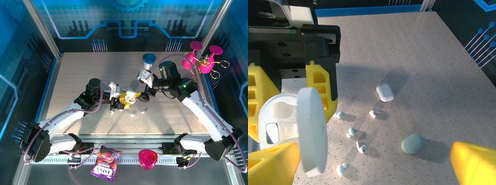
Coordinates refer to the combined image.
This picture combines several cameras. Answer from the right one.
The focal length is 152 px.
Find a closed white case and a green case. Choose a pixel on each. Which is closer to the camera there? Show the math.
Closed white case: pixel (384, 92), depth ≈ 44.7 cm
Green case: pixel (413, 143), depth ≈ 37.5 cm
Compare the depths: 37.5 < 44.7
Closer to the camera: green case
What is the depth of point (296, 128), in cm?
11.6
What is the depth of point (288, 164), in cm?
8.3
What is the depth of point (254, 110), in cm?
12.3
